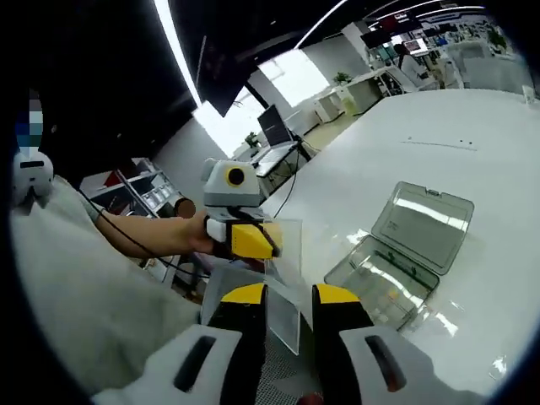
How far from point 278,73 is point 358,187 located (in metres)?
4.81

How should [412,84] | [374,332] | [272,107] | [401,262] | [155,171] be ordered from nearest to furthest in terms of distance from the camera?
[374,332] → [401,262] → [272,107] → [412,84] → [155,171]

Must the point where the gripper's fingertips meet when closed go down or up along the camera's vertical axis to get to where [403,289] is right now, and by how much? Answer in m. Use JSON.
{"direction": "down", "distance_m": 0.079}

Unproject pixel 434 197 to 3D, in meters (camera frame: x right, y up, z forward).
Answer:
(0.249, 0.013, 0.216)

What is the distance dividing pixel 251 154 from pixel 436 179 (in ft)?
8.67

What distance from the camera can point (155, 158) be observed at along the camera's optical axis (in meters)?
3.36

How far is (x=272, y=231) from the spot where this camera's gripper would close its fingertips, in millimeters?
42

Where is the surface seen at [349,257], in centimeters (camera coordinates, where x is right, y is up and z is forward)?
(11.6, -9.4, 29.2)

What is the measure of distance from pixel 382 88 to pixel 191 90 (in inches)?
166.18

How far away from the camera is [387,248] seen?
0.831 ft

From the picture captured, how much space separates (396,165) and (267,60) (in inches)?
196.86

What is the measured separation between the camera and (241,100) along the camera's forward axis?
358.7 centimetres

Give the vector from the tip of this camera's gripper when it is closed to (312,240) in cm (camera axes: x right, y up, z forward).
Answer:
(6.3, -3.6, 32.9)

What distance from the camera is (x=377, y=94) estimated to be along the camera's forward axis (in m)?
3.29

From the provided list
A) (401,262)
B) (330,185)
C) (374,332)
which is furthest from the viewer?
(330,185)

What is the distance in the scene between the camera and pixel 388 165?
1.515 feet

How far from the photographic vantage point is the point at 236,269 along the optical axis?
14.71 inches

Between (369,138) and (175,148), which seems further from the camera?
(175,148)

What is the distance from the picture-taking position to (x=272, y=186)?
2353 mm

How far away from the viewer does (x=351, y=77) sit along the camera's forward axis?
3918mm

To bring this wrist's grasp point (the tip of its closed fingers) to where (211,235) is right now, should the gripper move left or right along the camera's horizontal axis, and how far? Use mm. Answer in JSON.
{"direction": "left", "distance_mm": 91}

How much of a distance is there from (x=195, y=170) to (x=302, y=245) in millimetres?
4007

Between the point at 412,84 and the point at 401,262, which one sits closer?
the point at 401,262

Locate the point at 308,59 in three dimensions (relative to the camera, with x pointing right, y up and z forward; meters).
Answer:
(0.690, 4.180, 3.796)

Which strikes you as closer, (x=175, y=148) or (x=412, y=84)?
(x=412, y=84)

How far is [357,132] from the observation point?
0.80 m

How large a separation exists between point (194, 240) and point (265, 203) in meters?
0.60
